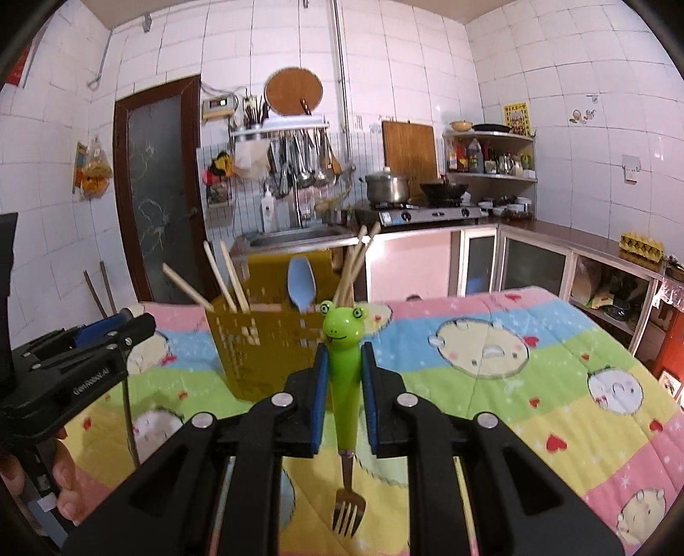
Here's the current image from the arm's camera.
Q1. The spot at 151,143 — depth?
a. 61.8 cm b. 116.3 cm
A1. b

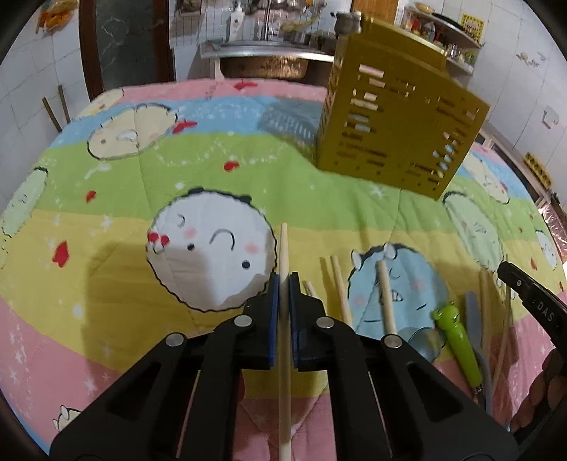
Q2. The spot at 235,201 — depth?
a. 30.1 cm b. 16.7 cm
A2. b

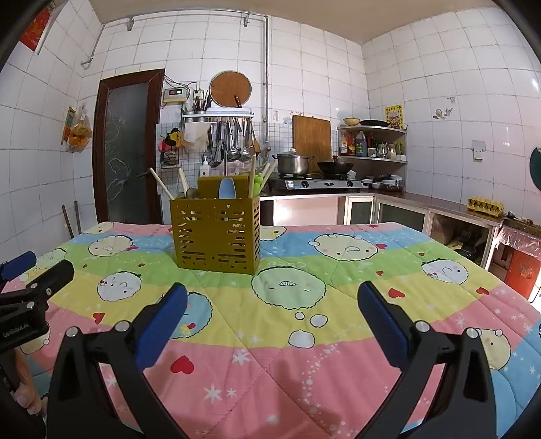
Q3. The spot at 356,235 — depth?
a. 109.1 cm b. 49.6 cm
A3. b

